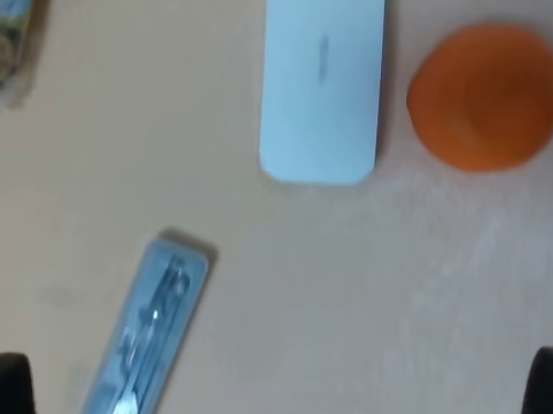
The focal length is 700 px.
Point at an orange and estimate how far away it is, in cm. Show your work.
Position in the image: (487, 93)
Endpoints: (432, 153), (544, 41)
Apparent span = sqrt((544 - 432)^2 + (153 - 41)^2) = 158 px
Physical span: about 7.2 cm
Depth = focal length * physical span / apparent span = 700 * 7.2 / 158 = 31.9 cm
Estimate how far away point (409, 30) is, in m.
0.35
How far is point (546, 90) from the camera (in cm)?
32.2
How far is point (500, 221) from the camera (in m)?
0.35
